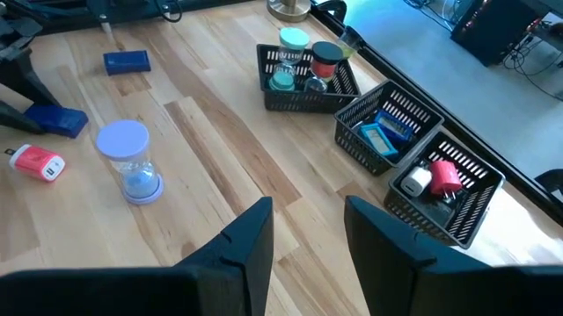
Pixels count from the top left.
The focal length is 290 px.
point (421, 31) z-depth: 2563 mm
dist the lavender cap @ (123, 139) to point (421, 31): 2905 mm
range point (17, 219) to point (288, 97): 354 mm
